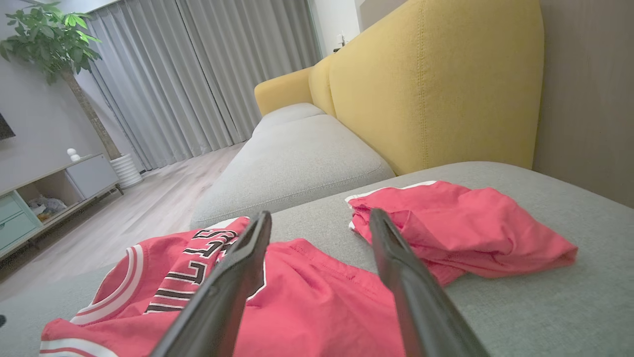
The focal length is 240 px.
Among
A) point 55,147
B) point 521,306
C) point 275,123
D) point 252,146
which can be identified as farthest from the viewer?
point 55,147

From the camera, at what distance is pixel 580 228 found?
0.24 meters

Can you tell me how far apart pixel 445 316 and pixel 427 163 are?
1.879 feet

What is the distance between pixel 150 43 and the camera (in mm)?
2979

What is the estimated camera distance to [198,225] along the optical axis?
609 millimetres

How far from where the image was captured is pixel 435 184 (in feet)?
1.07

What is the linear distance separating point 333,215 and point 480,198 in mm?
187

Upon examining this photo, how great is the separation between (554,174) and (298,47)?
3.37m

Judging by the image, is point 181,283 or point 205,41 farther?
point 205,41

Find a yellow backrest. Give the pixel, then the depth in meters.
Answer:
(436, 89), 0.498 meters

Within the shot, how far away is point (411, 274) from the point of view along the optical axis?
0.254ft

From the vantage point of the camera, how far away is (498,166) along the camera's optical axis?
41.6cm

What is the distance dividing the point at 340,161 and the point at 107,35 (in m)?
3.96

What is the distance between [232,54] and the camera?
313.7 centimetres

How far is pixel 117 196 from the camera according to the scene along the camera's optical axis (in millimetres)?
2676

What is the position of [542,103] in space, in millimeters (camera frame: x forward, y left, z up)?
(531, -508, 213)

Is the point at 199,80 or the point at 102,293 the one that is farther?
the point at 199,80

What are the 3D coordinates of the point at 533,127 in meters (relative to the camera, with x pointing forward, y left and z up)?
(0.543, -0.496, 0.163)
